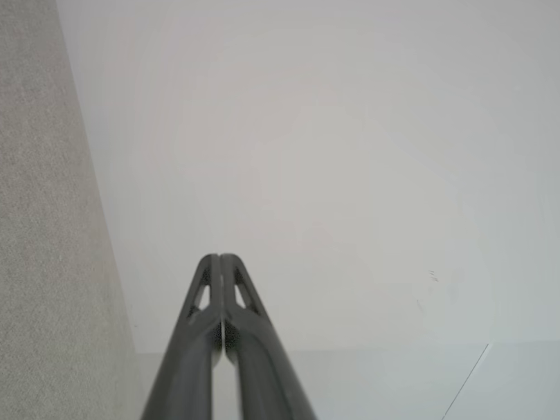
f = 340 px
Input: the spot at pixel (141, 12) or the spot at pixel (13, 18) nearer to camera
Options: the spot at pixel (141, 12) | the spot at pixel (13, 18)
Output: the spot at pixel (13, 18)
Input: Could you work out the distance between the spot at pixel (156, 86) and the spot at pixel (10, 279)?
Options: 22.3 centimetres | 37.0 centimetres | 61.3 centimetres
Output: 37.0 centimetres
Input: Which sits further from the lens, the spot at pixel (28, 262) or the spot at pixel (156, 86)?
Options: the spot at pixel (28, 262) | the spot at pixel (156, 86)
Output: the spot at pixel (156, 86)
